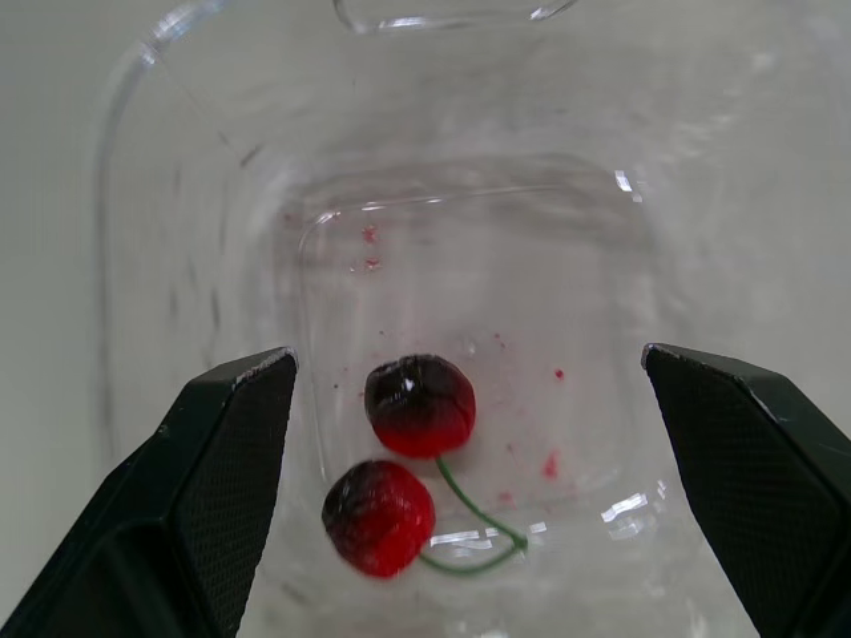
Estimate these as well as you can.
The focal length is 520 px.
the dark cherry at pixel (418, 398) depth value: 147 mm.
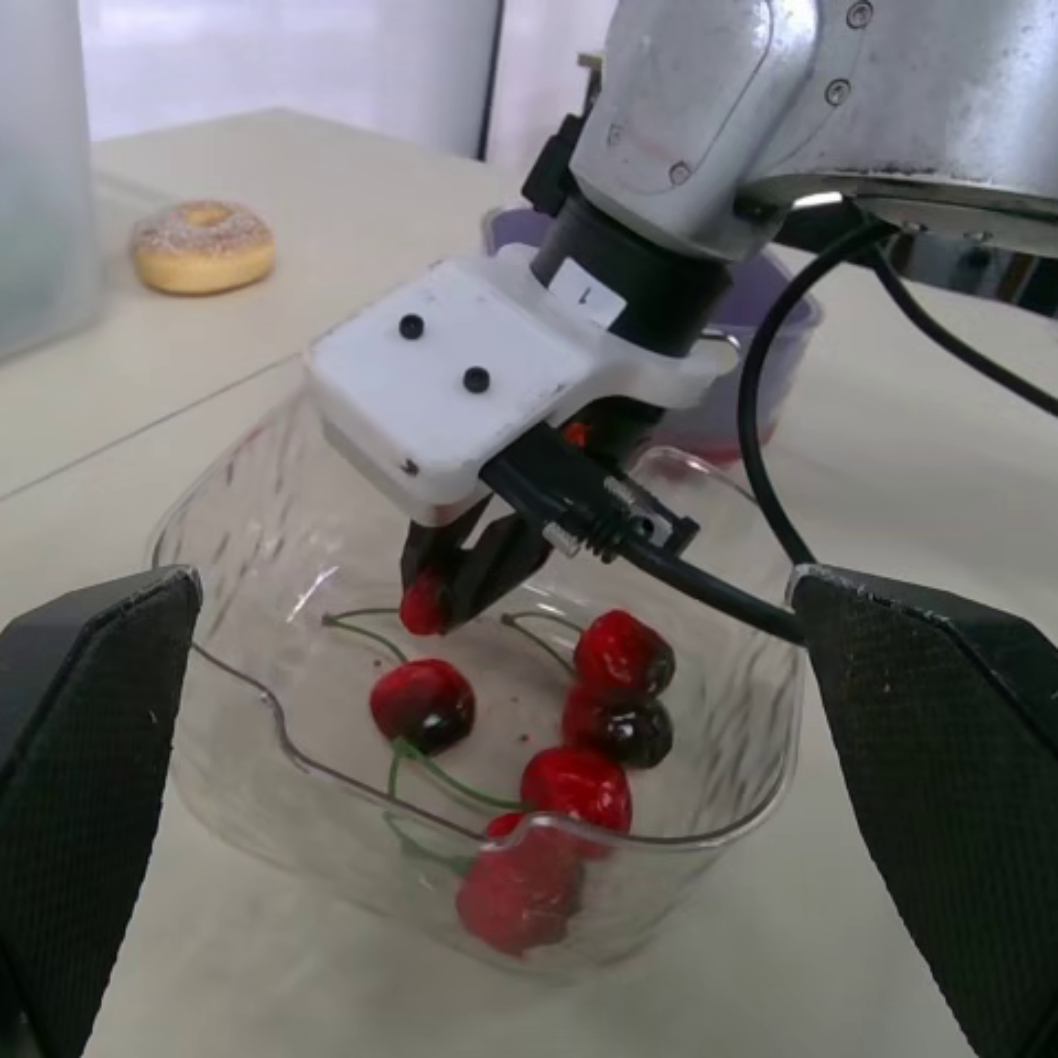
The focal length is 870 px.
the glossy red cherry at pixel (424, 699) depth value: 253 mm.
